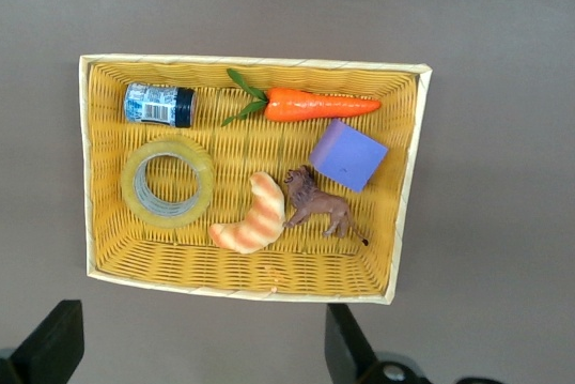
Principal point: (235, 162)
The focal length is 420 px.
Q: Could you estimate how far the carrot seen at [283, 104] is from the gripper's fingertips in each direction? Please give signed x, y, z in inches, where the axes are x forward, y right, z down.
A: (12.7, 2.6, -5.0)
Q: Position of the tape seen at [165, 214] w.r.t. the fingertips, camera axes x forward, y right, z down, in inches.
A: (13.8, -3.0, 0.2)
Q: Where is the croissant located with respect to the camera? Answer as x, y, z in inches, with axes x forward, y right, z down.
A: (20.6, 1.2, 3.3)
